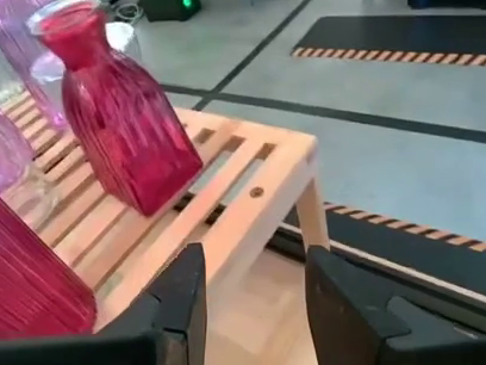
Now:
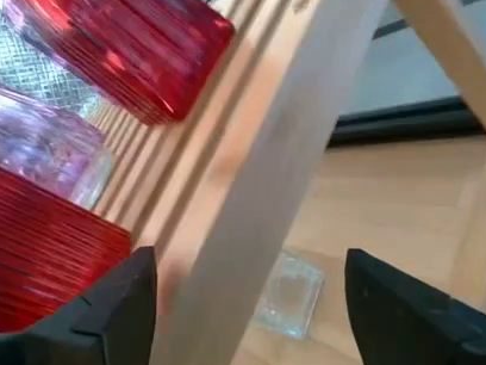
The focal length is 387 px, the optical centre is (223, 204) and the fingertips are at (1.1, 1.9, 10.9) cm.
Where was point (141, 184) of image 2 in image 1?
[102, 253]
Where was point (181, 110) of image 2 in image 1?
[149, 212]
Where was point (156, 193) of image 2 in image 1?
[116, 266]
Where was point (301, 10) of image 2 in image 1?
[256, 197]
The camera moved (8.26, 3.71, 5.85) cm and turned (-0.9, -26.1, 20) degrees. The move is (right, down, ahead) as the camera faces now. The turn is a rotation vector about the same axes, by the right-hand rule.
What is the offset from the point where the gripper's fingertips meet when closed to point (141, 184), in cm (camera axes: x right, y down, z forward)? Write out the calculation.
Match in image 1: (102, 253)
Lens distortion: small
With the camera's turn undone = (102, 253) rotated by (0.9, 26.1, -20) degrees = (301, 253)
Shift in x = 301 - 141 = 160 px
Pixels from centre = 301 - 223 = 78 px
Depth = (focal length * move right - pixels from centre * move ahead) / shift = (387 * 8.26 - 78 * 5.85) / 160 = (3196.62 - 456.3) / 160 = 2740.32 / 160 = 17.1 cm
Right of the camera = (x - centre x) * depth / focal length = (141 - 223) * 17.1 / 387 = -3.6 cm
Down from the camera = (y - centre y) * depth / focal length = (184 - 204) * 17.1 / 387 = -0.9 cm
From the fingertips = (right, down, depth) - fingertips = (-3.6, -0.9, 17.1) - (1.1, 1.9, 10.9) = (-4.7, -2.8, 6.2) cm
Is that point where the fingertips would close? no
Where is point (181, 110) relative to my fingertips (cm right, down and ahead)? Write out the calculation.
Match in image 1: (149, 212)
Lens distortion: small
With the camera's turn undone = (149, 212) rotated by (0.9, 26.1, -20) degrees = (331, 200)
Shift in x = 331 - 181 = 150 px
Pixels from centre = 331 - 223 = 108 px
Depth = (focal length * move right - pixels from centre * move ahead) / shift = (387 * 8.26 - 108 * 5.85) / 150 = (3196.62 - 631.8) / 150 = 2564.82 / 150 = 17.1 cm
Right of the camera = (x - centre x) * depth / focal length = (181 - 223) * 17.1 / 387 = -1.9 cm
Down from the camera = (y - centre y) * depth / focal length = (110 - 204) * 17.1 / 387 = -4.2 cm
From the fingertips = (right, down, depth) - fingertips = (-1.9, -4.2, 17.1) - (1.1, 1.9, 10.9) = (-3.0, -6.1, 6.2) cm
Is that point where the fingertips would close? no
